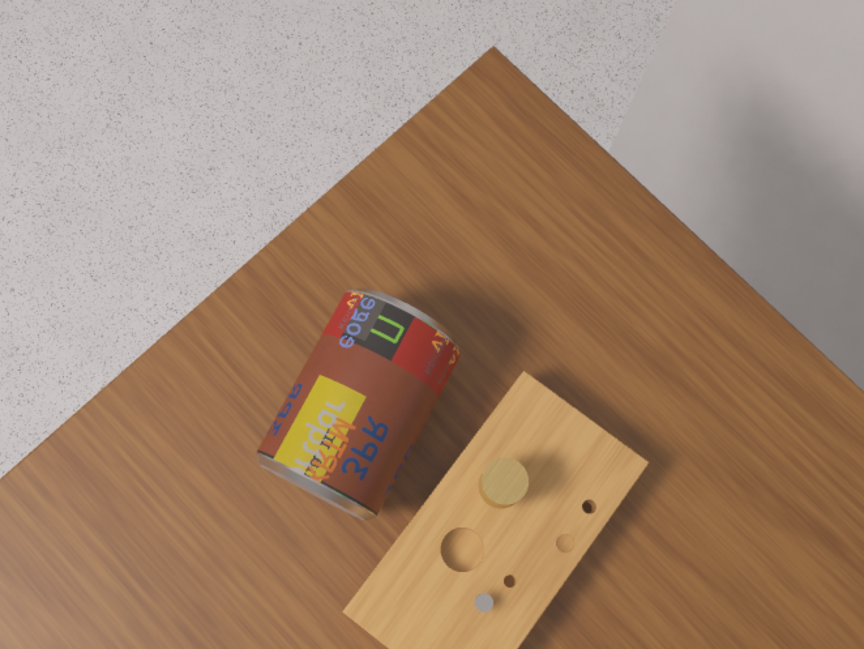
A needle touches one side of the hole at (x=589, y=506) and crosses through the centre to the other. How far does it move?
0.008m
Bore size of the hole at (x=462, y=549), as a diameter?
0.024m
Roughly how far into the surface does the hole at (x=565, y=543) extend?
0.003m
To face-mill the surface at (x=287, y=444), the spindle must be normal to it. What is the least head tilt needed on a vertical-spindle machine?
31 degrees
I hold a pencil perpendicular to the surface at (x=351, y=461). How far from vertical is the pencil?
24 degrees
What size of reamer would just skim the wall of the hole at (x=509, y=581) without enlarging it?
0.007m
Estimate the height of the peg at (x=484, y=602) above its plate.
0.007m
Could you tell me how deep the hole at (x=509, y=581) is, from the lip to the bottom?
0.008m
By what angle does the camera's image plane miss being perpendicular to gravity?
15 degrees
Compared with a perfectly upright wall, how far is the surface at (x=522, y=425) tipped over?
90 degrees
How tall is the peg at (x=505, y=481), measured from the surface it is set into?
0.028m
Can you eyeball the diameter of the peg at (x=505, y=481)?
0.025m
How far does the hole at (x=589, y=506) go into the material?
0.014m
